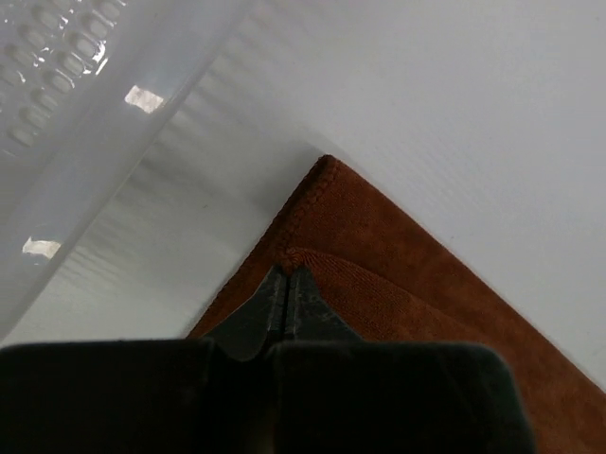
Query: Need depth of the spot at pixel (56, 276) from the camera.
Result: Roughly 177 mm
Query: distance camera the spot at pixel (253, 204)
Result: Roughly 192 mm
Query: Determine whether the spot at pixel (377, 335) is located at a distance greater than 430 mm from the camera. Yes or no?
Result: No
